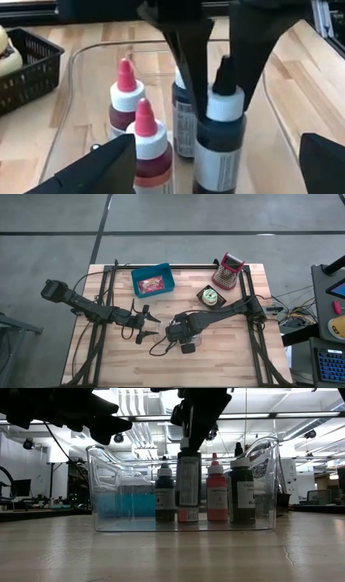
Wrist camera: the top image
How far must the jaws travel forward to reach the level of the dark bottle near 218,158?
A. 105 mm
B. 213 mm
A

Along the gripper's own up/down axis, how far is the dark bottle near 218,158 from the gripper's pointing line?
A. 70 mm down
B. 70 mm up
A

